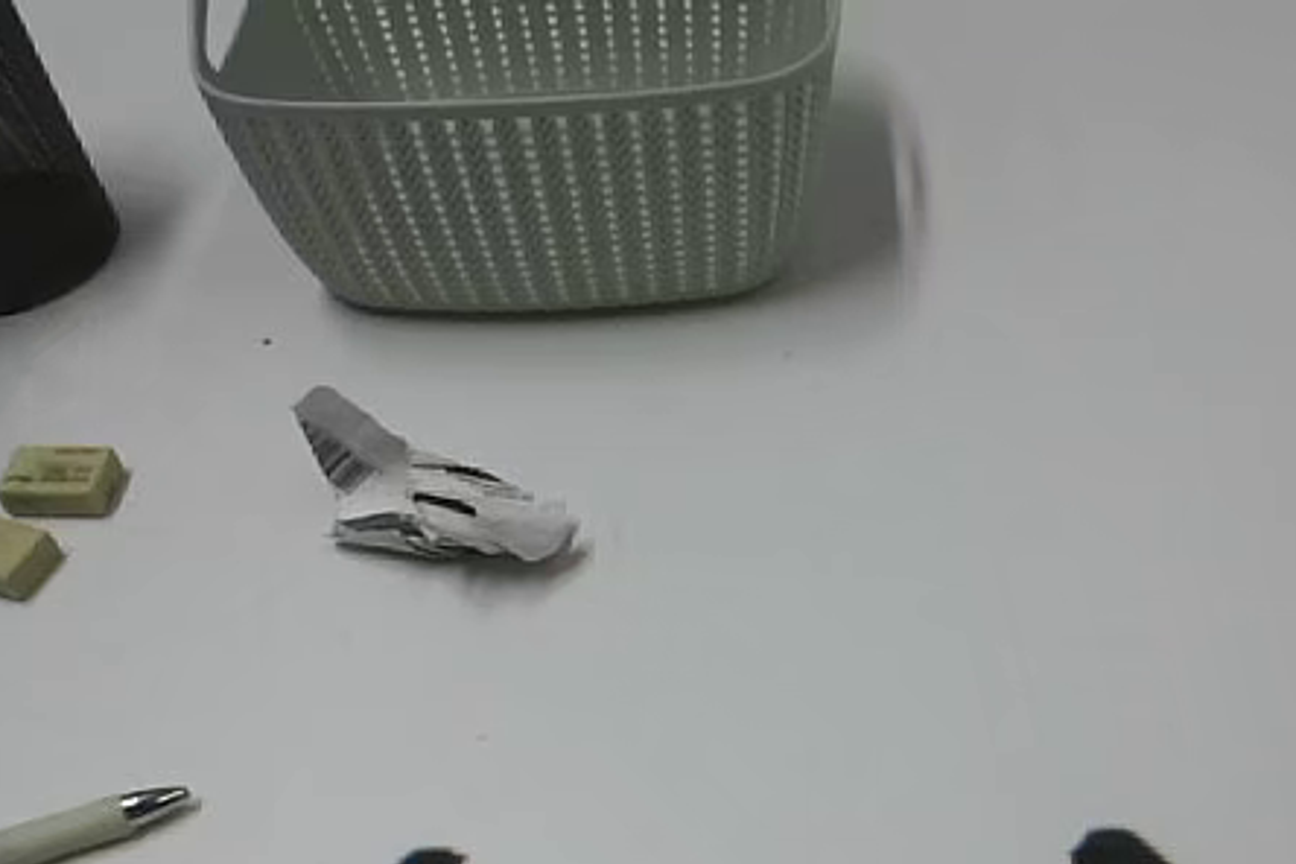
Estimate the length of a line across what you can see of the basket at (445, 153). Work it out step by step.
Real size ≈ 18.6 cm
Opposite edges: (234, 156), (815, 156)
Size in the image = 815 − 234 = 581 px
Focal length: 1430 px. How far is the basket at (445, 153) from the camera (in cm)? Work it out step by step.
Depth = focal length × real size / size in the image = 1430 × 18.6 / 581 = 45.8 cm
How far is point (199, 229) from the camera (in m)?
0.550
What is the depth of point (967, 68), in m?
0.592
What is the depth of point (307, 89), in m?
0.530
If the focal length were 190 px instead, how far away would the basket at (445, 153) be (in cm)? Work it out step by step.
Depth = focal length × real size / size in the image = 190 × 18.6 / 581 = 6.1 cm
